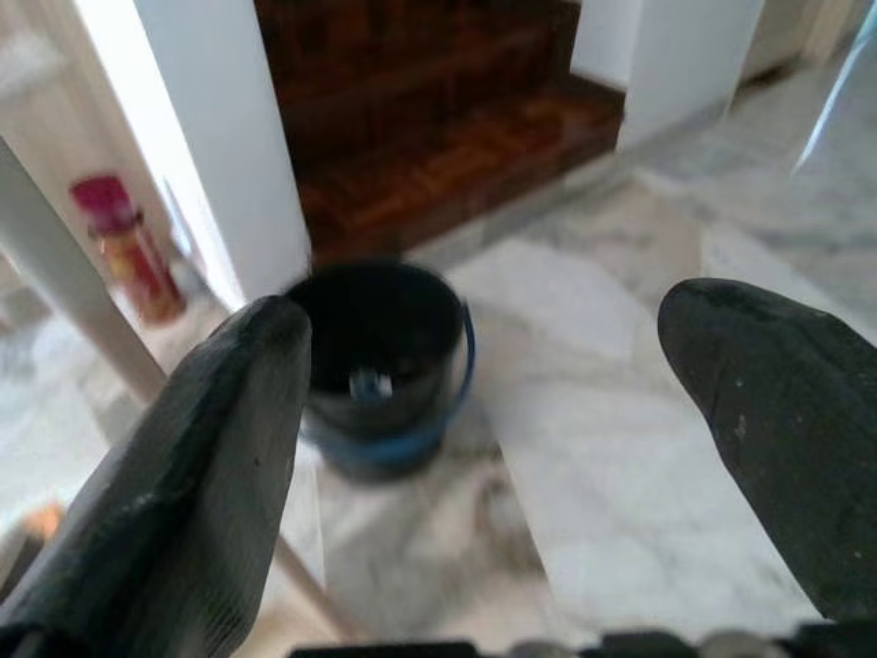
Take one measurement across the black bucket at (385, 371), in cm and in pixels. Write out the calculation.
Real span ≈ 34.2 cm
Opposite edges: (374, 261), (397, 476)
Apparent span = √((397 - 374)² + (476 - 261)²) = 216 px
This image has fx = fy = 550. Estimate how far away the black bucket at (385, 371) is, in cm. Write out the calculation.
Distance = focal length × real span / apparent span = 550 × 34.2 / 216 = 87.1 cm
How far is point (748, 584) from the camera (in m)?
0.78
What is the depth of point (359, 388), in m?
0.98
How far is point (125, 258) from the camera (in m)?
1.07
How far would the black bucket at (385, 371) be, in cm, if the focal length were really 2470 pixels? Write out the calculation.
Distance = focal length × real span / apparent span = 2470 × 34.2 / 216 = 391.1 cm
